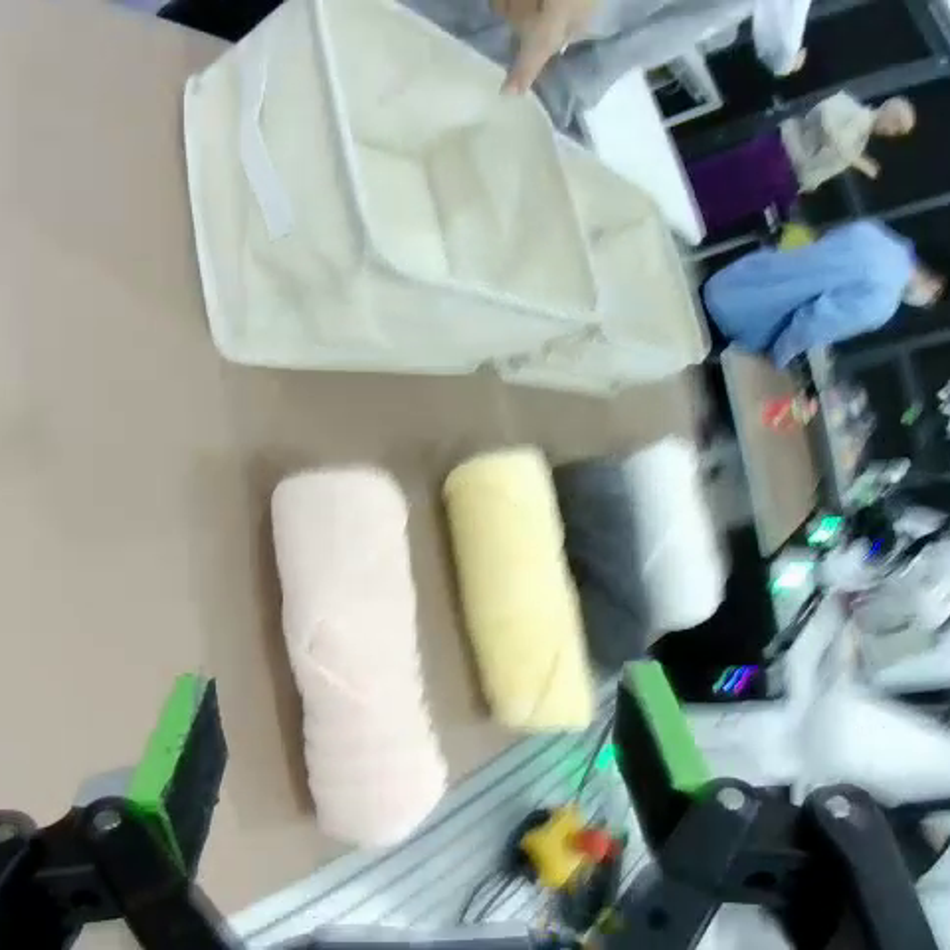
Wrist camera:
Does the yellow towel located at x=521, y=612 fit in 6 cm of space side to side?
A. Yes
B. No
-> B
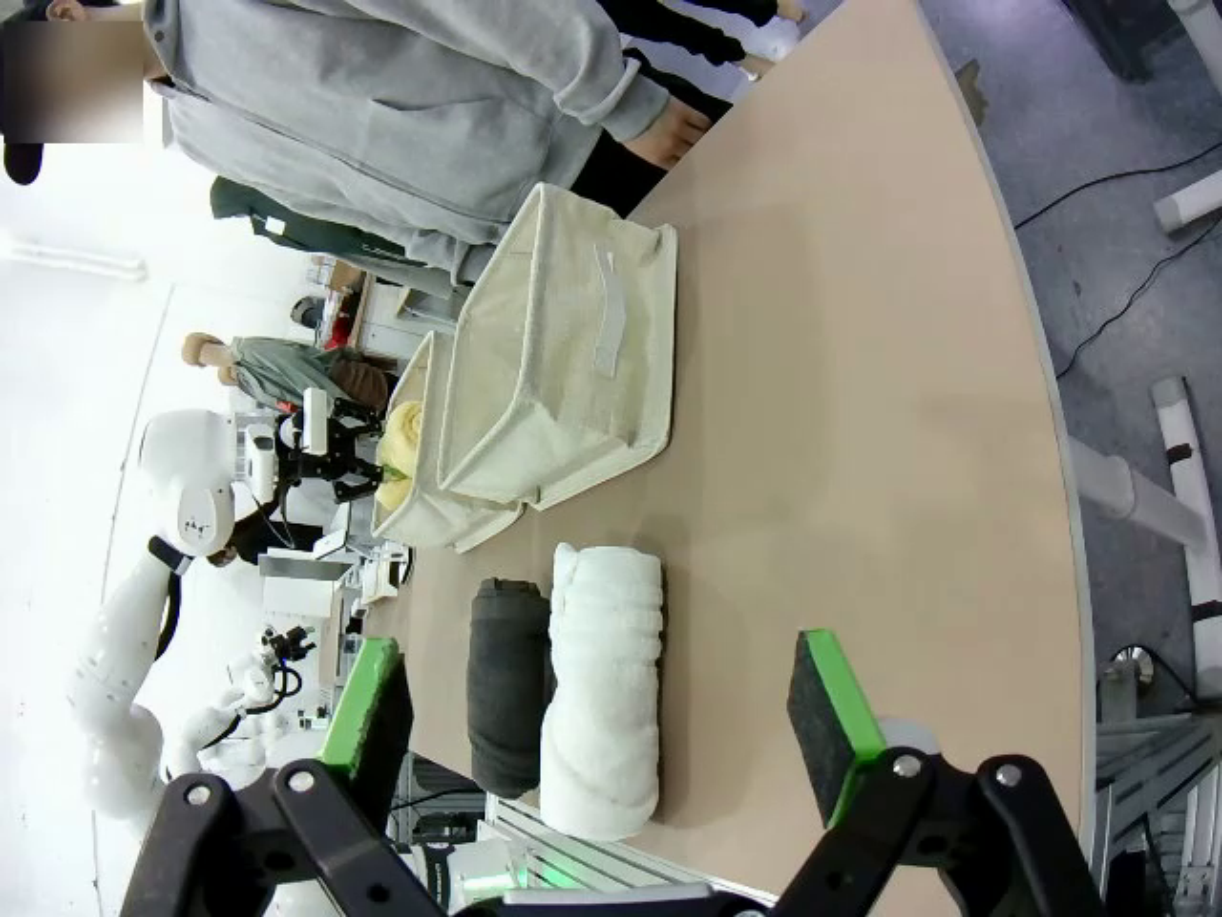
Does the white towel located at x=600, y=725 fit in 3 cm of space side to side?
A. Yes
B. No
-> B
